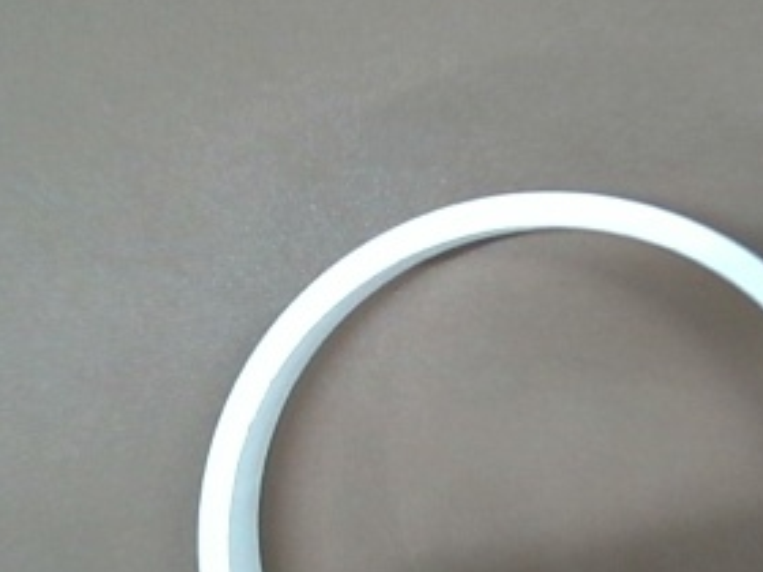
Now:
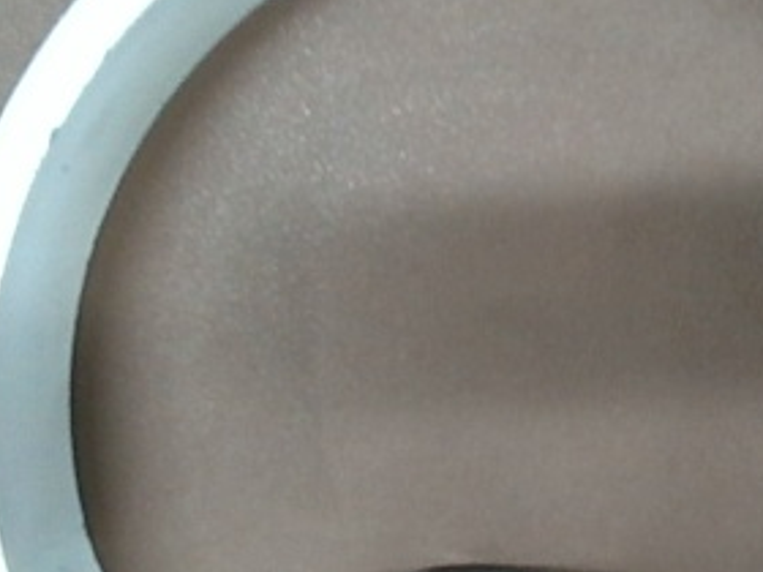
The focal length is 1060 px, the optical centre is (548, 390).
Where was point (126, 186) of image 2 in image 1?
[278, 433]
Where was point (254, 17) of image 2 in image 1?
[337, 330]
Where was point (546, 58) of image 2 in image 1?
[503, 328]
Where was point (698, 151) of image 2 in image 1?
[597, 365]
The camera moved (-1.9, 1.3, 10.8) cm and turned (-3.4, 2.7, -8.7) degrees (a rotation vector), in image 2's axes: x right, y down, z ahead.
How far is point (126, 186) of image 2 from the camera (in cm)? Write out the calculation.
In image 1: (278, 433)
Lens distortion: small
With the camera's turn undone = (278, 433) rotated by (3.4, -2.7, 8.7) degrees = (225, 325)
Parallax in y = 325 − 186 = 139 px
Pixels from centre = 325 − 390 = -65 px
Depth = (focal length × move down − pixels from centre × move ahead) / parallax = (1060 × 1.3 − (-65) × 10.8) / 139 = (1378 − (-702)) / 139 = 2080 / 139 = 15.0 cm
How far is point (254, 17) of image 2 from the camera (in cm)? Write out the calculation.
In image 1: (337, 330)
Lens distortion: small
With the camera's turn undone = (337, 330) rotated by (3.4, -2.7, 8.7) degrees = (300, 230)
Parallax in y = 230 − 17 = 213 px
Pixels from centre = 230 − 390 = -160 px
Depth = (focal length × move down − pixels from centre × move ahead) / parallax = (1060 × 1.3 − (-160) × 10.8) / 213 = (1378 − (-1728)) / 213 = 3106 / 213 = 14.6 cm
